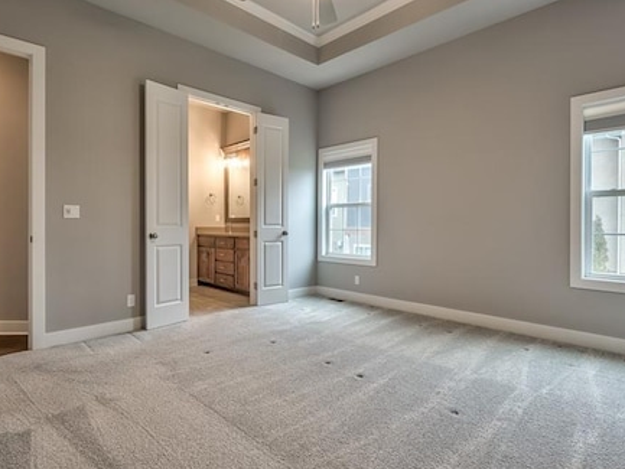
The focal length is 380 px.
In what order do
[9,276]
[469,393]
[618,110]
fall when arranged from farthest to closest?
[9,276] → [618,110] → [469,393]

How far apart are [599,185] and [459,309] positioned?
1.76 meters

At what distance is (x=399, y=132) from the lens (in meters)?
4.68

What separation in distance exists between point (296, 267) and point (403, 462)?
12.6ft

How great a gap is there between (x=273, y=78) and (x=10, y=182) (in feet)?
10.6

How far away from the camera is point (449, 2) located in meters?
3.46

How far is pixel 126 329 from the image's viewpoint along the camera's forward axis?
3792 mm

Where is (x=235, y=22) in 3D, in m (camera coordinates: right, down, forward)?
(-0.78, -2.17, 3.86)

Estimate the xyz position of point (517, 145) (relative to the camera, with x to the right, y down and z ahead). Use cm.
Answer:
(201, -88, 367)

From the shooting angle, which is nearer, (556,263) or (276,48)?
(556,263)

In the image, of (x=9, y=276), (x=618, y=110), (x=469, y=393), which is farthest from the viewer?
(x=9, y=276)

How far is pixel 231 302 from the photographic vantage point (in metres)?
5.22

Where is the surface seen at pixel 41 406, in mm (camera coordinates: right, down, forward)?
(-1576, 997, 2266)

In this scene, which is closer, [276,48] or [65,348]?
[65,348]

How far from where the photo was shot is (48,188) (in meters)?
3.31

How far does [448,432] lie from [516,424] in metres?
0.40

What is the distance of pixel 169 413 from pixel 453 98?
3.96 meters

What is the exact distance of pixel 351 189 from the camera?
17.8 ft

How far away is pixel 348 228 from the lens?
549cm

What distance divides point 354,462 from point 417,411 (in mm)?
619

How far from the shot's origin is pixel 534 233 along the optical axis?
358 cm

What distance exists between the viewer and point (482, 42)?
3878 millimetres

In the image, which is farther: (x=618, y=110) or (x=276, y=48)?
(x=276, y=48)
